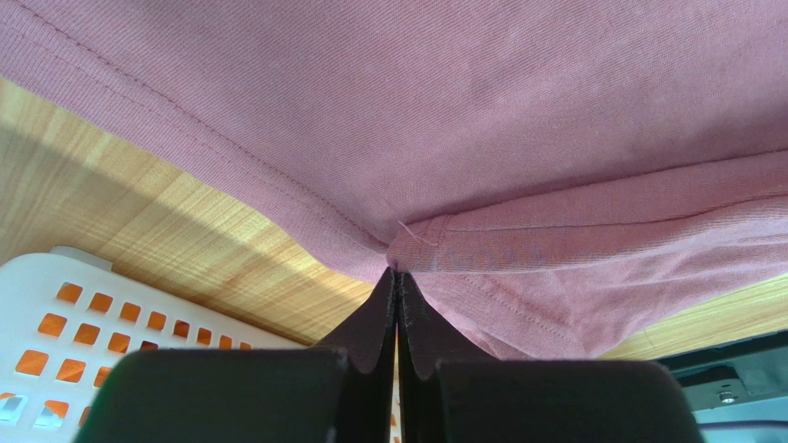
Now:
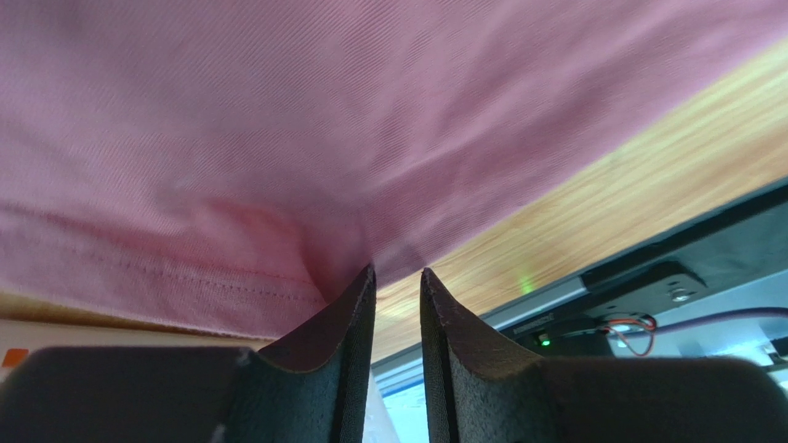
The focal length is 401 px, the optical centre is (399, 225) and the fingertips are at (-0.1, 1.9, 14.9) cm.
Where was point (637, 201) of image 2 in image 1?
[728, 314]
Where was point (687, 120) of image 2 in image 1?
out of view
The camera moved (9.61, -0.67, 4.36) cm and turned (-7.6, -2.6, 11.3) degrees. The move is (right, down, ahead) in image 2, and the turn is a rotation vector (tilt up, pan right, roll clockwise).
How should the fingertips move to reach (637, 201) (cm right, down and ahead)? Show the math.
Match in image 1: (728, 314)
Lens distortion: small
Corrected for the turn = (728, 314) rotated by (7.6, 2.6, -11.3) degrees = (762, 193)
Parallax in x = 762 - 637 = 125 px
Pixels from centre = 762 - 399 = 363 px
Depth = (focal length * move right - pixels from centre * move ahead) / parallax = (401 * 9.61 - 363 * 4.36) / 125 = (3853.61 - 1582.68) / 125 = 2270.93 / 125 = 18.2 cm
Right of the camera = (x - centre x) * depth / focal length = (637 - 399) * 18.2 / 401 = 10.8 cm
Down from the camera = (y - centre y) * depth / focal length = (201 - 225) * 18.2 / 401 = -1.1 cm
Offset = (right, down, depth) - fingertips = (10.8, -1.1, 18.2) - (-0.1, 1.9, 14.9) = (10.9, -3.0, 3.3) cm
Would closing now pinch that exact spot? no
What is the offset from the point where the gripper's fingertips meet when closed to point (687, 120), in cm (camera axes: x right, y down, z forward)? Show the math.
Match in image 1: out of view, so can't triangulate
Estimated depth ~ 13.1 cm
Right of the camera = (x - centre x) * depth / focal length = (687 - 399) * 13.1 / 401 = 9.4 cm
Down from the camera = (y - centre y) * depth / focal length = (120 - 225) * 13.1 / 401 = -3.4 cm
Offset = (right, down, depth) - fingertips = (9.4, -3.4, 13.1) - (-0.1, 1.9, 14.9) = (9.5, -5.3, -1.8) cm
Would closing now pinch that exact spot? no
